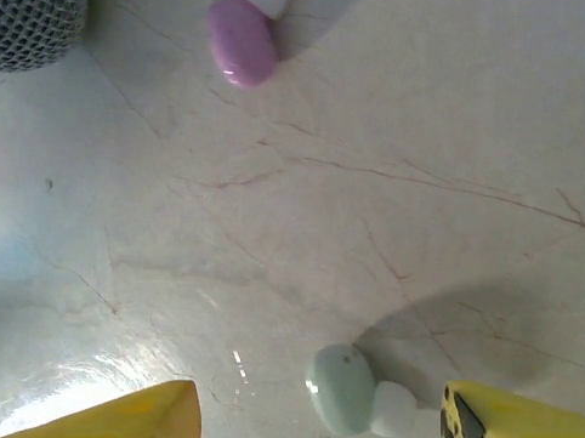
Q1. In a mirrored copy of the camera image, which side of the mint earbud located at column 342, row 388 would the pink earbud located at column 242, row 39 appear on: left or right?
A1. Right

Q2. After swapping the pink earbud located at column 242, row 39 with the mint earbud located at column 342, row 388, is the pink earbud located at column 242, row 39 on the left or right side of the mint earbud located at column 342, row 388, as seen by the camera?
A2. Right

